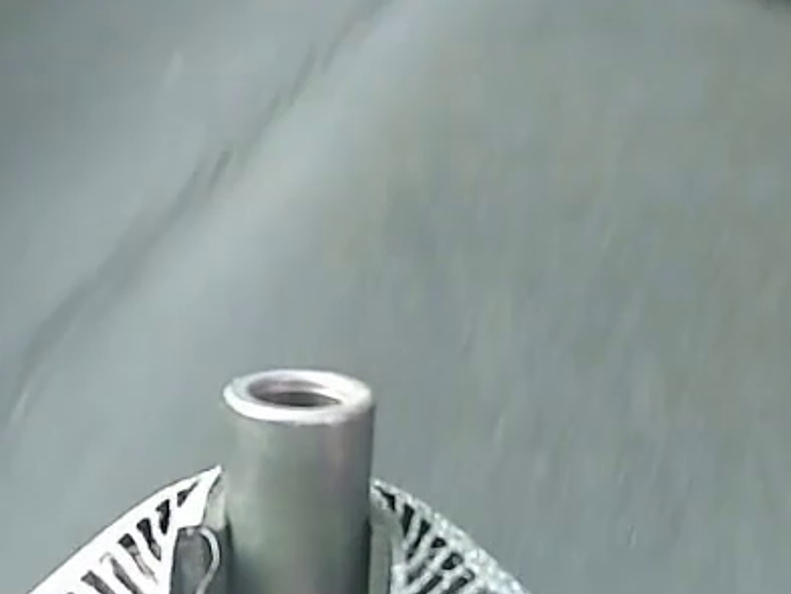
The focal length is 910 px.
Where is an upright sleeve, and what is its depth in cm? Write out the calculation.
Location: (298, 568)
Endpoints: (223, 518), (370, 526)
Size in the image = √((370 - 223)² + (526 - 518)²) = 147 px
Real size ≈ 2.0 cm
Depth = focal length × real size / size in the image = 910 × 2.0 / 147 = 12.4 cm
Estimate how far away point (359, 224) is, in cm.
34.4
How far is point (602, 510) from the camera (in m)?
0.277
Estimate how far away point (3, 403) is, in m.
0.302
